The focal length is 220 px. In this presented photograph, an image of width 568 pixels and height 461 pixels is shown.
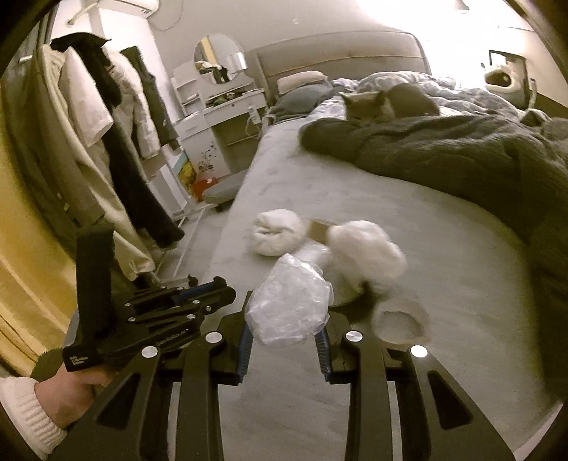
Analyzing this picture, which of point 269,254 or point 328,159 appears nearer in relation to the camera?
point 269,254

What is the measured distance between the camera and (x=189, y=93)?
1.48 metres

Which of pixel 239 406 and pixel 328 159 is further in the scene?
pixel 328 159

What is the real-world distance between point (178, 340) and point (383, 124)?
47.2 centimetres

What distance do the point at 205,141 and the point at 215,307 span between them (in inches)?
66.86

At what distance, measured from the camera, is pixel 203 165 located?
167.1cm

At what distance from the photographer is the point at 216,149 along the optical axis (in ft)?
5.26

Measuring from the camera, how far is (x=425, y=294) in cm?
16.7

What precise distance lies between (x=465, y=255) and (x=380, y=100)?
350 millimetres

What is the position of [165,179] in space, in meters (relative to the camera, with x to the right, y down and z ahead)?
(-0.767, -0.382, 1.227)

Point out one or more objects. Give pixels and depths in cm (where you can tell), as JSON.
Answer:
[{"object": "crumpled clear plastic wad", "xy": [289, 305]}, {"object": "white dresser", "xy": [219, 117], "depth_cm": 143.3}]

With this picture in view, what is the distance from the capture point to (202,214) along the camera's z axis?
55.37 inches

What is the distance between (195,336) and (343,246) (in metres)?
0.14

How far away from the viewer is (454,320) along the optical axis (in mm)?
136

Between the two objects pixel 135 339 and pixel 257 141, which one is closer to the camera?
pixel 135 339

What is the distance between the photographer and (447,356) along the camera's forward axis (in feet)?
0.38

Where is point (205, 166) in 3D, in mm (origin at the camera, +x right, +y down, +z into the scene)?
(-662, -610, 1681)

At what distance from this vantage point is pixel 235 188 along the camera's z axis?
1.42 meters
